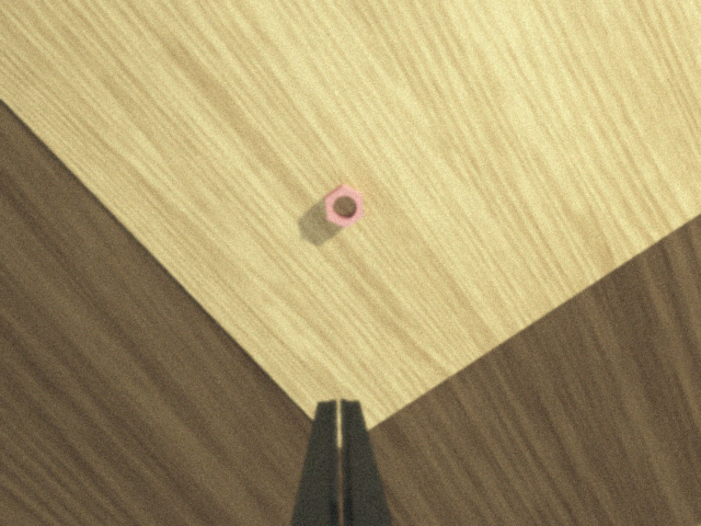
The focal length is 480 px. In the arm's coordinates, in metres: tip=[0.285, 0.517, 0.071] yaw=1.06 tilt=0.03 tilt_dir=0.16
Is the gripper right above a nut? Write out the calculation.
Nut: pixel (344, 218)
Where the gripper would land: (330, 244)
Error right in the picture ~ 0.007 m
Error up in the picture ~ 0.014 m
Picture right, in the arm's axes = (cos(yaw), sin(yaw)) = (cos(1.06), sin(1.06)) = (0.489, 0.872)
Picture up, in the arm's axes = (-sin(yaw), cos(yaw)) = (-0.872, 0.489)
Move = error right * picture right + error up * picture up = 0.007 * (0.489, 0.872) + 0.014 * (-0.872, 0.489) = (-0.009, 0.013) m
New position = tip + move = (0.285, 0.517) + (-0.009, 0.013) = (0.276, 0.530) m
Length of the move = sqrt((-0.009)**2 + 0.013**2) = 0.016 m
Lined up (within 0.02 m)? 0.016 < 0.02, so yes
